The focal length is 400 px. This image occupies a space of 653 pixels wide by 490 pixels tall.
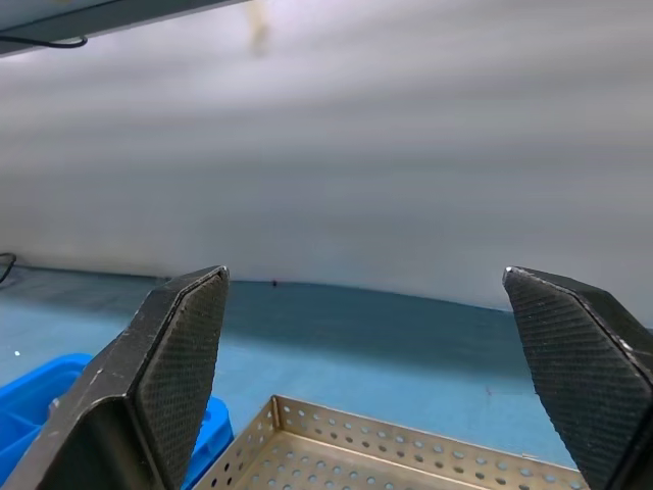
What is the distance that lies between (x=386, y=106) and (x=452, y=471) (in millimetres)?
384

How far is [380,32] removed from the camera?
45.5 centimetres

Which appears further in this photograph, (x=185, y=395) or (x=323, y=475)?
(x=323, y=475)

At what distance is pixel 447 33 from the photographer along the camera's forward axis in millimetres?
429

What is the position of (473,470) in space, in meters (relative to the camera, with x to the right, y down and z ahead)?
(0.110, 0.164, 0.290)

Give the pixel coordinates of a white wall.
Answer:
(357, 153)

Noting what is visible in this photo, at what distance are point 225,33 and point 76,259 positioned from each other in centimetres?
55.8

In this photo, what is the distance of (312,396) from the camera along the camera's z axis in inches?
15.32

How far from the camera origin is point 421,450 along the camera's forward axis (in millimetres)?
309

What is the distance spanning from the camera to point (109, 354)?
0.061m

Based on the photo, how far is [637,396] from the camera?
0.060m

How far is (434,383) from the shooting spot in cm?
38.9

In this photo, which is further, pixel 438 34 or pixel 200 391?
pixel 438 34

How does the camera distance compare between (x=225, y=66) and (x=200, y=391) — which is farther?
(x=225, y=66)

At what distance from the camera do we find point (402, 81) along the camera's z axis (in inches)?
18.26

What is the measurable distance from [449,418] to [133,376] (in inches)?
13.42

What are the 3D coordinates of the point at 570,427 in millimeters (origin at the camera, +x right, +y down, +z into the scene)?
(47, 34, 75)

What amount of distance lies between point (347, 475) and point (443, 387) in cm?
12.8
